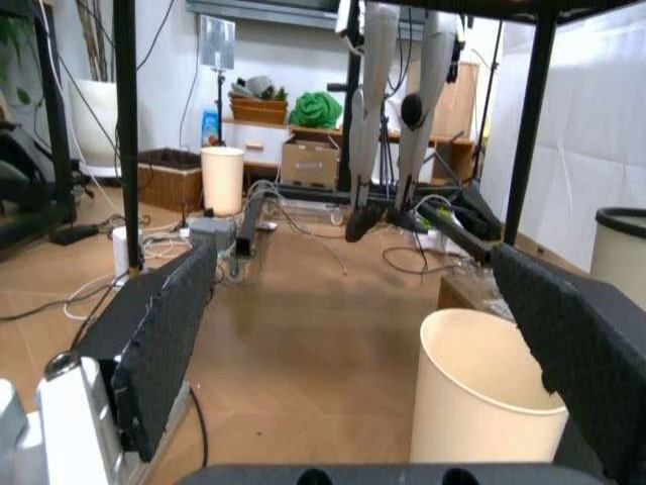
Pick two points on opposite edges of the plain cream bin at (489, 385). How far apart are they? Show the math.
Physical size ≈ 21.5 cm
Edge pixels: (417, 385), (542, 385)
Size in pixels = 542 - 417 = 125 px
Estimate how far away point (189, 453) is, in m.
0.639
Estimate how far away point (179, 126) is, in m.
2.500
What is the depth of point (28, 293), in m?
1.046
